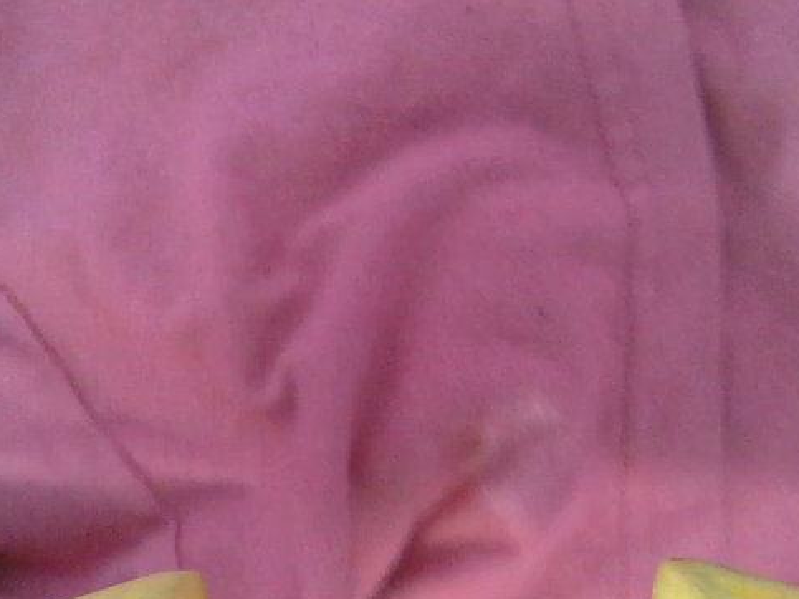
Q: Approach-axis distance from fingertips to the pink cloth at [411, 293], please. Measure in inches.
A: 2.8 in
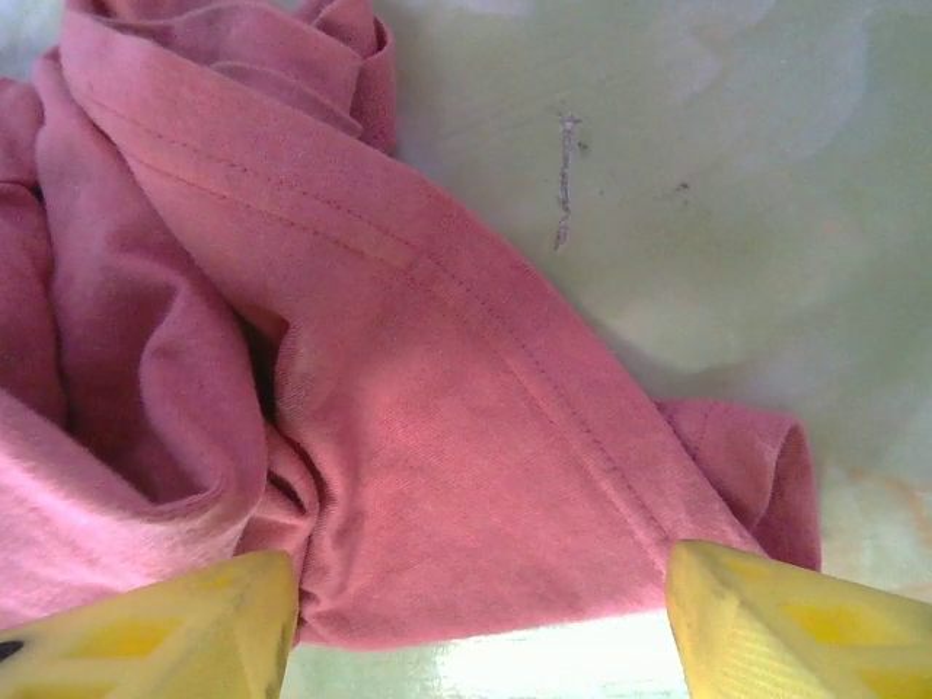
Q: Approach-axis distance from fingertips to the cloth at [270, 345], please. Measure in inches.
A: 1.8 in
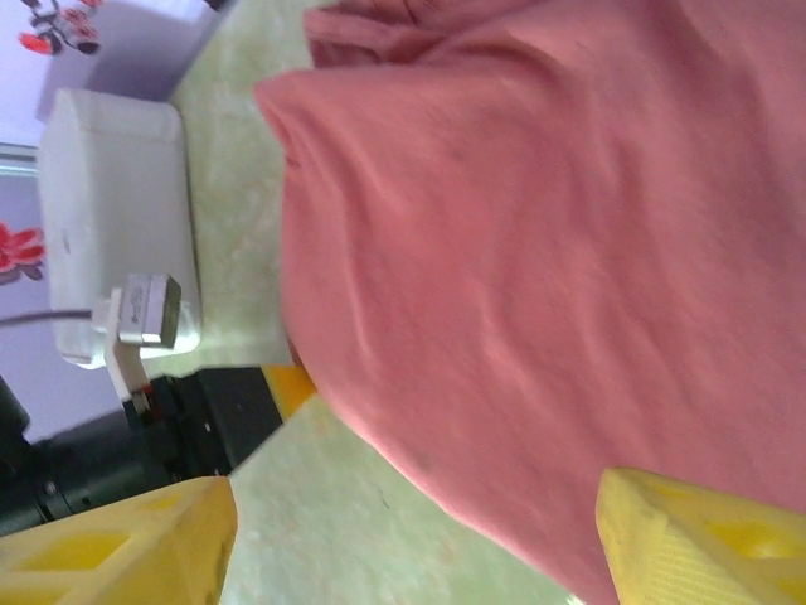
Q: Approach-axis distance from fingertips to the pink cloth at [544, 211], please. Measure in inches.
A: 4.3 in
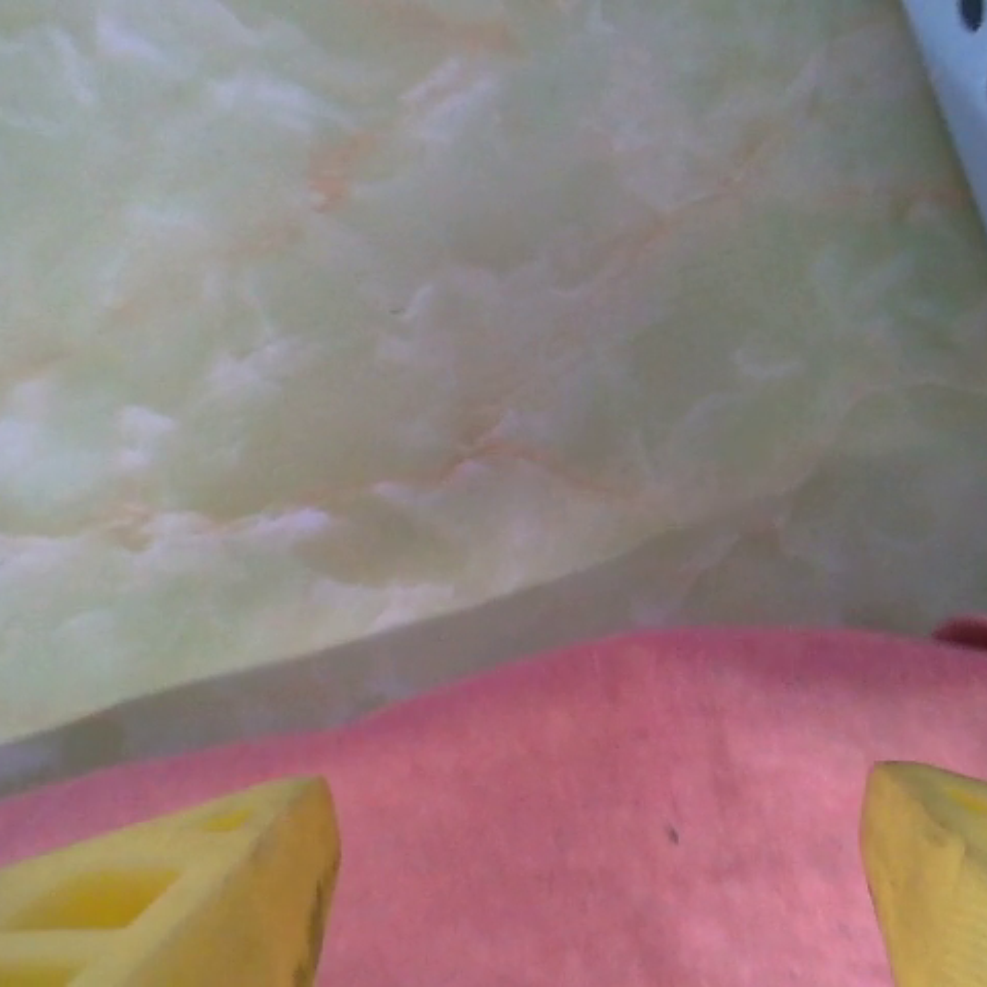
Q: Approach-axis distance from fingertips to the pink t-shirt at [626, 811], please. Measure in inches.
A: 1.3 in
